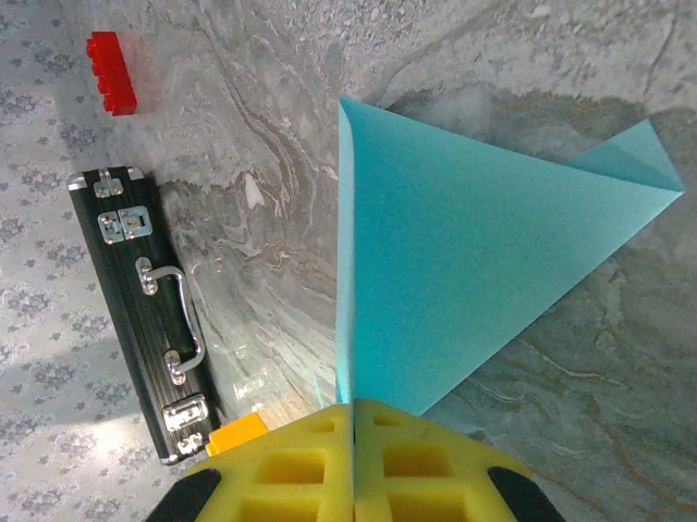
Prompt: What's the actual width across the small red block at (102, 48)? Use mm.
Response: 25

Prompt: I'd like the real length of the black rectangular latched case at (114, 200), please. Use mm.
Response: 289

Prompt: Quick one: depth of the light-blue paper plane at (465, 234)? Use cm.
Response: 9.9

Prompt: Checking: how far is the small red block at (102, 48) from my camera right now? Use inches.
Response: 14.4

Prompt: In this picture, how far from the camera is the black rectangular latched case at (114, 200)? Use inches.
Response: 15.0

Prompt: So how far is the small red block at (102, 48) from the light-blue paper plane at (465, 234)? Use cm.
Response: 40.1

